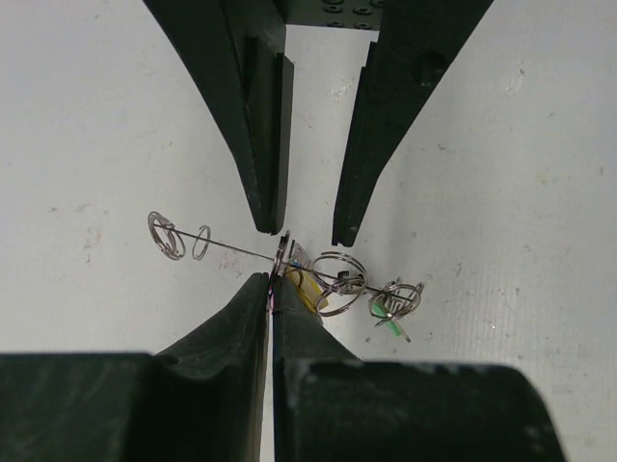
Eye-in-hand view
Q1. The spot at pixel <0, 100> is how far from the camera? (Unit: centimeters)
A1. 43.5 centimetres

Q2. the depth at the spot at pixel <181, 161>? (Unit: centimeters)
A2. 39.0 centimetres

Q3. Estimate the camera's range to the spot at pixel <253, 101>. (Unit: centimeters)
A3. 11.6 centimetres

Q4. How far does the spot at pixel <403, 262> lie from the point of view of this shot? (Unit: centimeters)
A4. 34.7 centimetres

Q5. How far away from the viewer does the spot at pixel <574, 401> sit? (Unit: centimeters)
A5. 31.5 centimetres

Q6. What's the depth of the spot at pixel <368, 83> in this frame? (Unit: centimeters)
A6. 10.4 centimetres

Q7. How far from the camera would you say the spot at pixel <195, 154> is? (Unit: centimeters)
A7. 38.9 centimetres

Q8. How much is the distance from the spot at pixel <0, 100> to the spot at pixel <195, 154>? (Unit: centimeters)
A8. 24.4 centimetres

